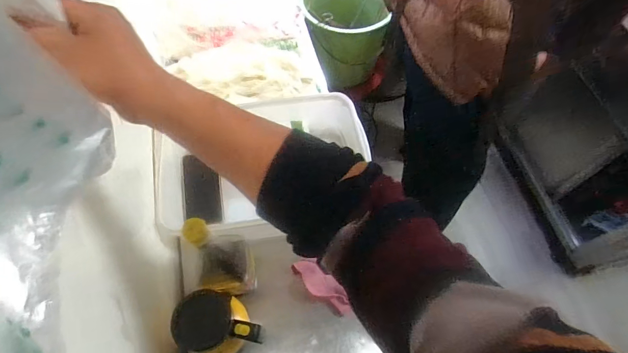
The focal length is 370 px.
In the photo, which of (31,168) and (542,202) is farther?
(542,202)

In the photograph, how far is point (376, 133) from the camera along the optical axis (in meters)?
1.571

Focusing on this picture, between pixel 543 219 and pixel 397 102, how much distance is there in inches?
31.26

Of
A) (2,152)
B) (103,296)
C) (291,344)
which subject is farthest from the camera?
(291,344)

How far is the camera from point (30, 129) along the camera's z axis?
0.806ft

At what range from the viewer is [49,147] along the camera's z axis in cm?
26.5

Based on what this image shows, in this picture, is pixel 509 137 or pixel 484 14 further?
pixel 509 137

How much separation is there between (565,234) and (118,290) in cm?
164.1

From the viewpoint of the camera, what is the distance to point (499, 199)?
1.630 metres

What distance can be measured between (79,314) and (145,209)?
283 mm

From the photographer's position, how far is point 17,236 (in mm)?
262

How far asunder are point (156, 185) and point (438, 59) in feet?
2.090

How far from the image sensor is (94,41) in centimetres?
29.3

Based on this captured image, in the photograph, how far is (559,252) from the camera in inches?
60.82

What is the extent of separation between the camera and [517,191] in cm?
160.4

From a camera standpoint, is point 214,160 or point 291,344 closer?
point 214,160

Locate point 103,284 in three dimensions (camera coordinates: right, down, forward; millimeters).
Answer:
(-246, 127, 429)

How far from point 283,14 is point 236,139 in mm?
748

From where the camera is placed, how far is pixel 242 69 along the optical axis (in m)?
0.887

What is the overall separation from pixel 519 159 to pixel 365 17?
915 millimetres

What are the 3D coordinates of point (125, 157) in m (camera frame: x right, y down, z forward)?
(-0.338, -0.033, 0.657)

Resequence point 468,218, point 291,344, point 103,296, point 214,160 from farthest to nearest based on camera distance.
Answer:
point 468,218
point 291,344
point 103,296
point 214,160

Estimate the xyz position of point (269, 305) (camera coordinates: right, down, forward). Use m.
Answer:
(-0.084, 0.243, 0.694)
